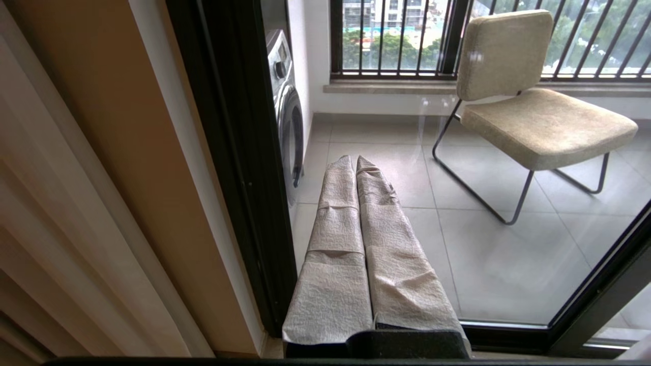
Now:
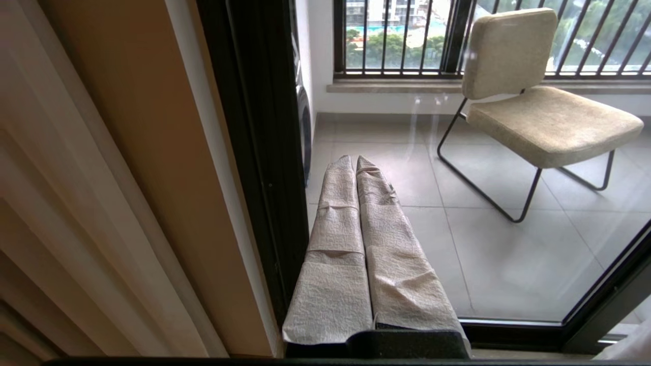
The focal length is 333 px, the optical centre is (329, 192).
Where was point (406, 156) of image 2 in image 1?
[401, 157]
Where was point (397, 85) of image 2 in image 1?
[394, 85]
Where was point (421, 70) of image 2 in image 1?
[418, 71]
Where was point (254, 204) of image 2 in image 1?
[233, 203]
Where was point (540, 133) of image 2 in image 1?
[533, 136]
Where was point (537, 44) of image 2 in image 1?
[532, 46]
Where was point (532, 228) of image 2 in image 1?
[524, 230]
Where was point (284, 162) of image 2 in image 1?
[263, 162]
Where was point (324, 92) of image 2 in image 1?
[321, 92]
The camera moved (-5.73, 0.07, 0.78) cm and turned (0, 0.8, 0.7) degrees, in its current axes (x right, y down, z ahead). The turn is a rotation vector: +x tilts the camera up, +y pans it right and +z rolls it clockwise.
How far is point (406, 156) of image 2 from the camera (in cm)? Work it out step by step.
Same point in image 1: (401, 157)
Lens distortion: small
Without the rotation = (401, 157) rotated by (0, -0.8, -0.7) degrees = (396, 156)
Disparity in x = 396 − 406 = -10 px
Pixels from centre = 396 − 329 = 67 px
Depth = (focal length × move right − pixels from centre × move ahead) / disparity = (333 × (-5.73) − 67 × 0.78) / (-10) = (-1908.09 − 52.26) / (-10) = -1960.35 / (-10) = 196.0 cm
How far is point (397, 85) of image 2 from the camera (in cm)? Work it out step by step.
Same point in image 1: (394, 85)
Lens distortion: small
Without the rotation = (394, 85) rotated by (0, -0.8, -0.7) degrees = (388, 85)
Disparity in x = 388 − 397 = -9 px, too small to triangulate
Depth ≈ 206.1 cm
